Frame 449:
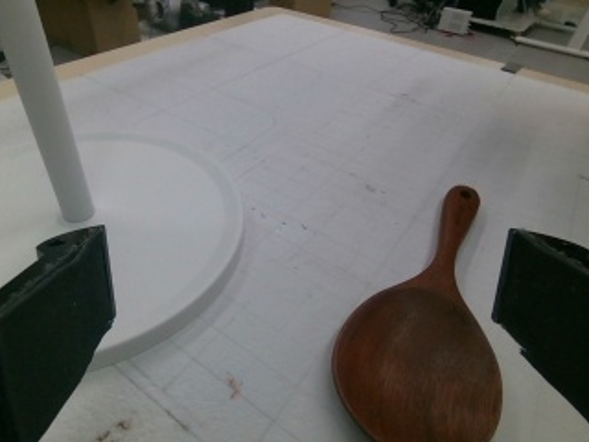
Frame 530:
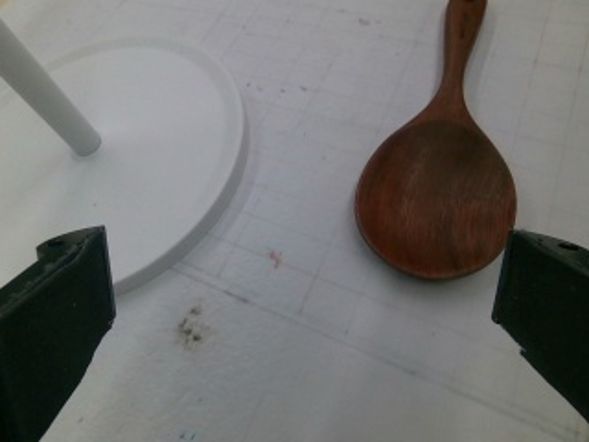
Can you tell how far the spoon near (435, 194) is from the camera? ~200 millimetres.
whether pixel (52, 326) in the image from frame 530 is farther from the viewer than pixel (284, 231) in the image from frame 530 No.
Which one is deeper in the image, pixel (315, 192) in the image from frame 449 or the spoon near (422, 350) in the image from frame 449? Pixel (315, 192) in the image from frame 449.
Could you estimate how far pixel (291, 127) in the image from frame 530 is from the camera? ~246 millimetres.
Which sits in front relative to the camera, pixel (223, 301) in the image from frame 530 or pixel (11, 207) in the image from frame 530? Pixel (223, 301) in the image from frame 530.
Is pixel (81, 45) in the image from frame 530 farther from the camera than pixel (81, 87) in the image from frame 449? No.
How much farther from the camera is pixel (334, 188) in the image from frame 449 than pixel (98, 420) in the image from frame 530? 139 millimetres.
